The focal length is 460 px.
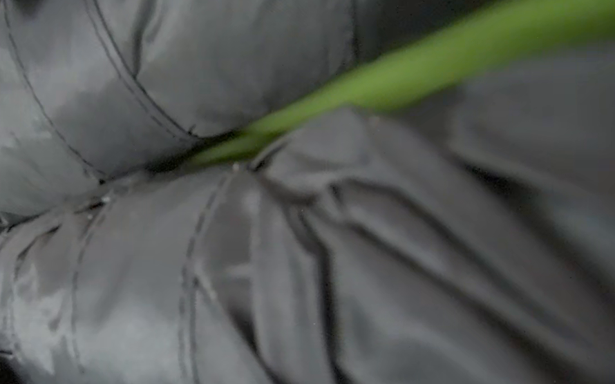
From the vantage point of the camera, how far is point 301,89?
7.0 centimetres

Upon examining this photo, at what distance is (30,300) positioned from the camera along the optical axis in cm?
7.8

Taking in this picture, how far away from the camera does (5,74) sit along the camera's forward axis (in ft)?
0.28

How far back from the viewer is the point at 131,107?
0.246 feet

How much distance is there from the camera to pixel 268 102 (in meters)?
0.07

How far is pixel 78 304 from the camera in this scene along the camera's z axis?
69 mm

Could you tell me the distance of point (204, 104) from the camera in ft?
0.24

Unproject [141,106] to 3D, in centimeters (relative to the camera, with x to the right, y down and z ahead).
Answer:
(-2.7, -1.3, 7.4)

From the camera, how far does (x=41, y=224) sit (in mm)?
88

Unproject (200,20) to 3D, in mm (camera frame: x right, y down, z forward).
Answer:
(-15, -22, 66)

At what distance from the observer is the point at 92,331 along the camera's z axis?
0.07 m
